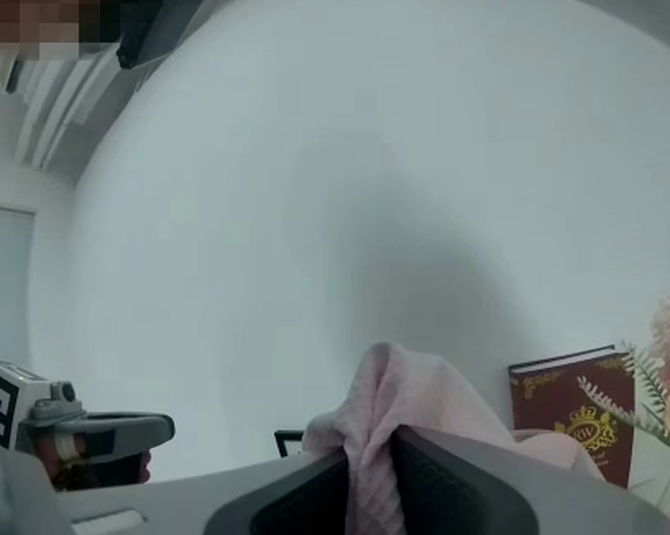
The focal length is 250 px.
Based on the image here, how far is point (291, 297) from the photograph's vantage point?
44.4 centimetres

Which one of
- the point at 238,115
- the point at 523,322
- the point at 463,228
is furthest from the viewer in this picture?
the point at 238,115

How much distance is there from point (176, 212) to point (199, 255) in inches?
7.39

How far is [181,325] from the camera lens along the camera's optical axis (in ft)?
1.925

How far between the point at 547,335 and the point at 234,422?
0.624 metres

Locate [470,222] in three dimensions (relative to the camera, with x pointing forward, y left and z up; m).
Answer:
(0.334, -0.194, 0.073)

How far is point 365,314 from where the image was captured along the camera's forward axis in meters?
0.379

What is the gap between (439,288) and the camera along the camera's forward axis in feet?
1.106

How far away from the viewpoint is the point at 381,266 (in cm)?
38.1

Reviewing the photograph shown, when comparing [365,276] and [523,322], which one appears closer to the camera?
[523,322]

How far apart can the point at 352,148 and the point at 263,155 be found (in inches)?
8.12

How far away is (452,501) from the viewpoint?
1.90 inches

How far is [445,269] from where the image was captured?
33.7cm

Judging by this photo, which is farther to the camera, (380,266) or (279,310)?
(279,310)

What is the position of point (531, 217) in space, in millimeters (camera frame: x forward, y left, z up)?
(296, -276, 86)

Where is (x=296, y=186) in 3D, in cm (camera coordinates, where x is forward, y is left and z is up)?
(47.9, 7.4, 15.4)

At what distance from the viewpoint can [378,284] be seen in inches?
14.89

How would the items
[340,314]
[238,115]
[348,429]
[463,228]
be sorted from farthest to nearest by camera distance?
[238,115] → [340,314] → [463,228] → [348,429]

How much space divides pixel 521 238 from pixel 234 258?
0.523 m

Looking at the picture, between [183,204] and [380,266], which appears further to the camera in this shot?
[183,204]

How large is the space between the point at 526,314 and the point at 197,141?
873 mm

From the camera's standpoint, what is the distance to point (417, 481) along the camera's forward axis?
6.6 cm

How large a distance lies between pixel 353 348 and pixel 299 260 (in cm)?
18.2
